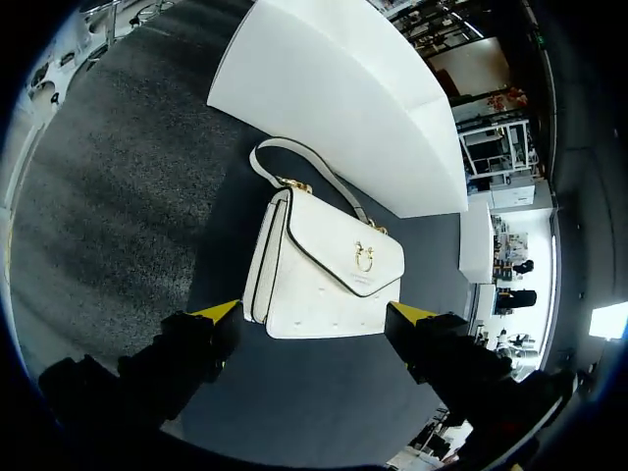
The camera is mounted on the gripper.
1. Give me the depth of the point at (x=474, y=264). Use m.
0.666
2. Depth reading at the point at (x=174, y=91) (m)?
0.157
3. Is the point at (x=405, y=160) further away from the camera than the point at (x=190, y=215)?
Yes.
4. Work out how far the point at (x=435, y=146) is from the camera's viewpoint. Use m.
0.184
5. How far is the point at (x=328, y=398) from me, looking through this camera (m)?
0.261
